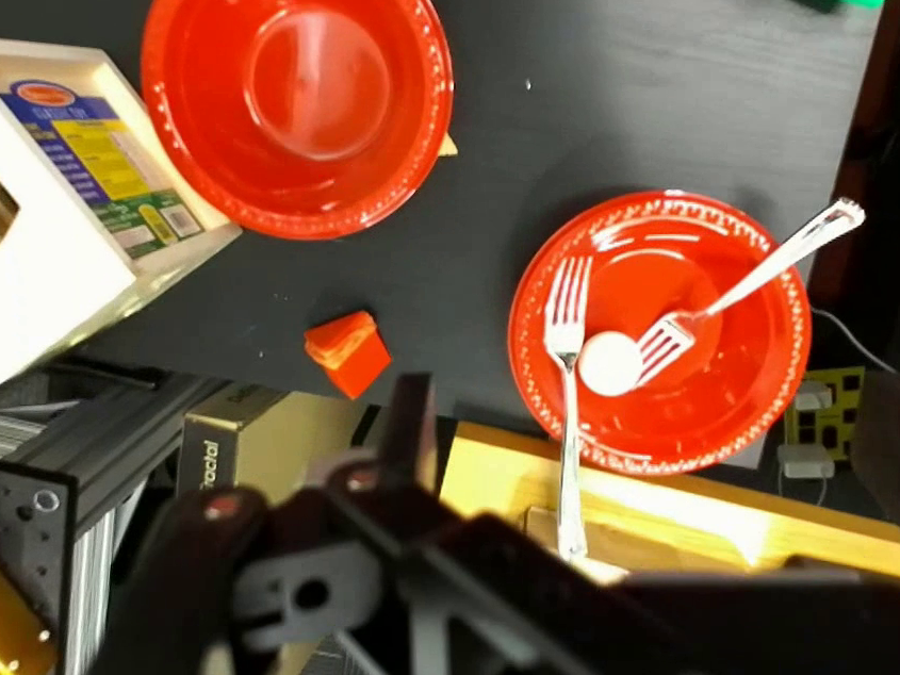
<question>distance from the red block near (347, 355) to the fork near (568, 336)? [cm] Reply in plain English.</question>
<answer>Straight-line distance, the red block near (347, 355) to the fork near (568, 336): 13.7 cm.</answer>
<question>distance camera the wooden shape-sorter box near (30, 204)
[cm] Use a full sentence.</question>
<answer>The z-distance from the camera to the wooden shape-sorter box near (30, 204) is 36.4 cm.</answer>
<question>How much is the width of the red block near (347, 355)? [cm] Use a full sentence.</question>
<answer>From the image, the width of the red block near (347, 355) is estimated at 4.7 cm.</answer>
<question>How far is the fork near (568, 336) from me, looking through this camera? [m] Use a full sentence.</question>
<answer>The fork near (568, 336) appears at a camera distance of 0.467 m.</answer>
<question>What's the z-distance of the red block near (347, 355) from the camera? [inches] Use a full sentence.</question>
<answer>The red block near (347, 355) lies at roughly 19.2 in from the camera.</answer>
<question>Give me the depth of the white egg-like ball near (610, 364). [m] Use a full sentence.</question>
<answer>Seen from the camera, the white egg-like ball near (610, 364) lies at a depth of 0.494 m.</answer>
